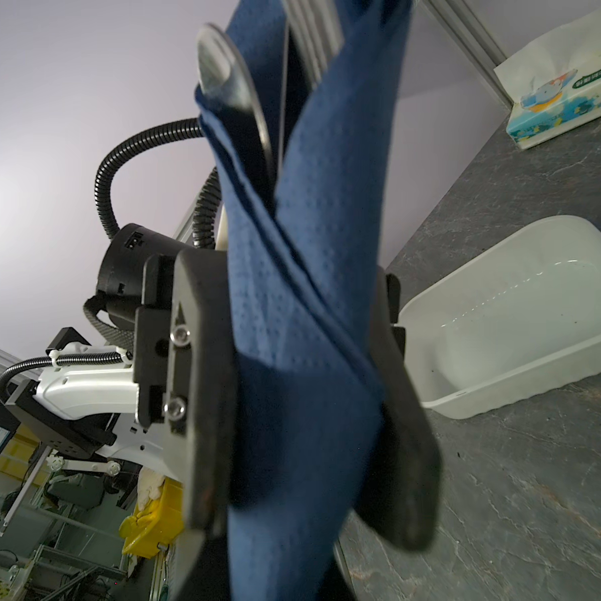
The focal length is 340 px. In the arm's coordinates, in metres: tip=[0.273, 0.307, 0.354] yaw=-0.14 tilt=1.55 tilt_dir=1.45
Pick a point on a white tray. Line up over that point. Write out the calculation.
White tray: at (539, 316)
Spot straight below the gripper: right of the picture
Offset right in the picture ≈ 0.099 m (measured in the arm's xy plane; from this camera angle, the point appears left of the landing spot)
Offset up in the picture ≈ 0.273 m
Picture right, in the arm's axes = (cos(yaw), sin(yaw)) = (cos(-0.14), sin(-0.14)) = (0.990, -0.140)
Picture up, in the arm's axes = (-sin(yaw), cos(yaw)) = (0.140, 0.990)
Move = offset right × picture right + offset up × picture up = 0.099 × (0.990, -0.140) + 0.273 × (0.140, 0.990) = (0.136, 0.256) m
New position = tip + move = (0.273, 0.307) + (0.136, 0.256) = (0.409, 0.563) m
Length of the move = √(0.136² + 0.256²) = 0.290 m
Lined up to begin with (within 0.02 m)? 0.290 ≥ 0.02, so no
